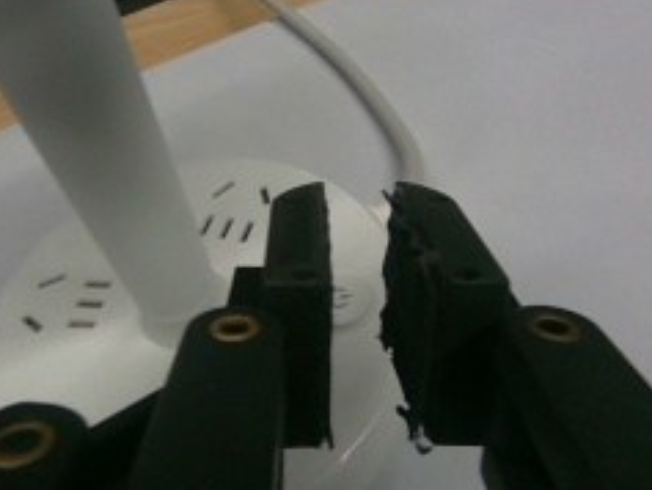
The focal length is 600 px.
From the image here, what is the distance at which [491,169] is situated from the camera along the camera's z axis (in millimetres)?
217

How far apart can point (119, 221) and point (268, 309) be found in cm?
5.1

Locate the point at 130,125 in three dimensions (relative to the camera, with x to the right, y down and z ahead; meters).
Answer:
(-0.035, -0.021, 0.104)

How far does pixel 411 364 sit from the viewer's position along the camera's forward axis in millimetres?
90

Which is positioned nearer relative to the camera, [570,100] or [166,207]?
[166,207]

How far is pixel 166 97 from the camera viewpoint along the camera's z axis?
26.2 cm

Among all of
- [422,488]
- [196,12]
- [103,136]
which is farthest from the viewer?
[196,12]

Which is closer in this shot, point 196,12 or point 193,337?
point 193,337

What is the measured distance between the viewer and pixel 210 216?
0.573ft

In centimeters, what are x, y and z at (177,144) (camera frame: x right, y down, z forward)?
(-6.1, -4.1, 24.2)

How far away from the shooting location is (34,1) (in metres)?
0.081

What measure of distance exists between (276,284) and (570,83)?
20.5cm

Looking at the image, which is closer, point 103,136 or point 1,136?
point 103,136

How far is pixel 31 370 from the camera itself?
149 mm

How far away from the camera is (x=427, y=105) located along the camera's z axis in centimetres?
24.1

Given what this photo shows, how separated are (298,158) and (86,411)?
0.124 metres

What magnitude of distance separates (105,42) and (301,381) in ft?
0.199

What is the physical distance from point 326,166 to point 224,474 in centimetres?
18.0

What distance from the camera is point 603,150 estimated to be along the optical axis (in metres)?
0.217

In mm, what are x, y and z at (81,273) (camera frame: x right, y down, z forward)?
(-69, 8, 165)

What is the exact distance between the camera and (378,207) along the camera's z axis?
0.204m

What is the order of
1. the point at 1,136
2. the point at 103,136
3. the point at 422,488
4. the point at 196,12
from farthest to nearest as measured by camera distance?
the point at 196,12 → the point at 1,136 → the point at 422,488 → the point at 103,136

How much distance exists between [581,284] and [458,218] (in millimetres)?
107
